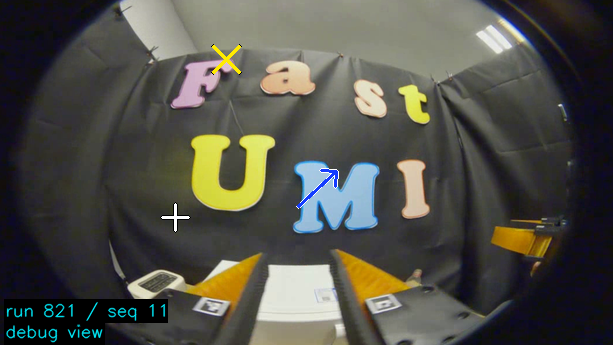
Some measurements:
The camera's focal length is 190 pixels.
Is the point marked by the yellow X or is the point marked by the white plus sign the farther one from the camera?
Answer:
the point marked by the yellow X
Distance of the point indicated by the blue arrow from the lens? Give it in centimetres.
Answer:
78.1 centimetres
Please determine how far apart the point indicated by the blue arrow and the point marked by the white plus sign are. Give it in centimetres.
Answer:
71.2 centimetres
